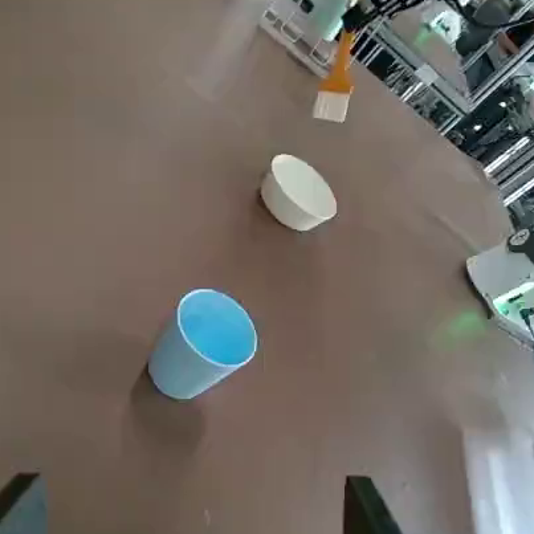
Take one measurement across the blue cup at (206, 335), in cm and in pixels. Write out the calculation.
Physical span ~ 10.0 cm
Edge pixels: (150, 372), (244, 310)
Apparent span = sqrt((244 - 150)**2 + (372 - 310)**2) = 113 px
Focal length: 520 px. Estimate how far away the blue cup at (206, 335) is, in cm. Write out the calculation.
Depth = focal length * physical span / apparent span = 520 * 10.0 / 113 = 46.0 cm
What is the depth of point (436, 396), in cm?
72.1
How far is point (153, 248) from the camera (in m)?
0.560
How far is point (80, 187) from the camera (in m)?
0.547
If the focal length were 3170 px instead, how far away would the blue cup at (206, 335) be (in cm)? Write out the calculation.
Depth = focal length * physical span / apparent span = 3170 * 10.0 / 113 = 280.5 cm
